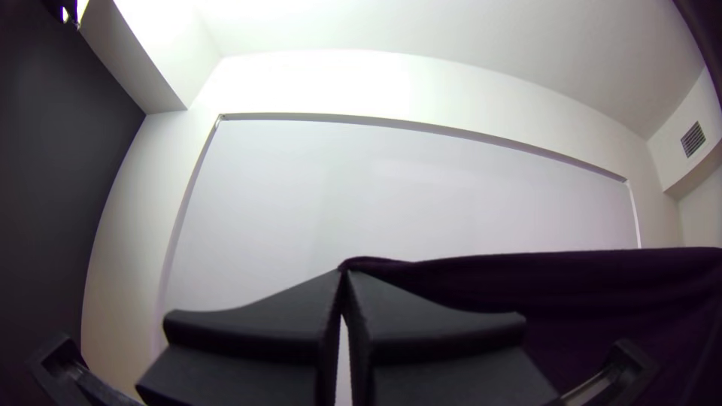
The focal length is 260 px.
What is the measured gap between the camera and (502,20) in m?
0.672

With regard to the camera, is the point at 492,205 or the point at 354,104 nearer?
the point at 492,205

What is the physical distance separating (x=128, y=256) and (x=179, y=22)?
101.6 cm

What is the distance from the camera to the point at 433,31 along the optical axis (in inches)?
32.58

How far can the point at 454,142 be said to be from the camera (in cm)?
77.5

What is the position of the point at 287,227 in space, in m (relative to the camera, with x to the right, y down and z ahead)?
(-0.158, 0.056, 0.732)

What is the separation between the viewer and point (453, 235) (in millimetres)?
673

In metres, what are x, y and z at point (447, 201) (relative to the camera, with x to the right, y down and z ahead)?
(0.303, -0.018, 0.708)

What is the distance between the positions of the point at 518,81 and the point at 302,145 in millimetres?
985

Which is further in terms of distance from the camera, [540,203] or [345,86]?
[345,86]

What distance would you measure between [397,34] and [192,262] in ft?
3.754

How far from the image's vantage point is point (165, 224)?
2.539 feet

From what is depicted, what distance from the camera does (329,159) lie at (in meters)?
0.797

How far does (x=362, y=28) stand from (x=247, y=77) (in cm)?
54.1

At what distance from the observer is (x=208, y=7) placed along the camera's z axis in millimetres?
810

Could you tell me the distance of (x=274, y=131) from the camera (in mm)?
862
